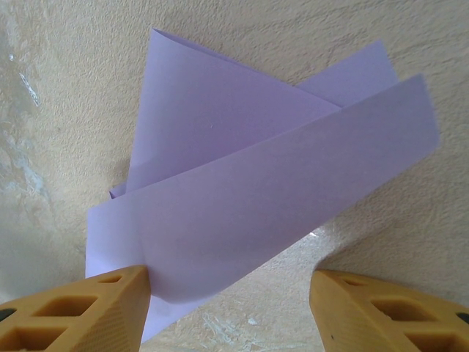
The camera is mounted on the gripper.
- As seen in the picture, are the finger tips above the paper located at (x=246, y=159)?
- No
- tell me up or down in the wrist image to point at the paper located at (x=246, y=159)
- Up
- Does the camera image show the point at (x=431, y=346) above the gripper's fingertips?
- No
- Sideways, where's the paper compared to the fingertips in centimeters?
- Right by 0.3 cm
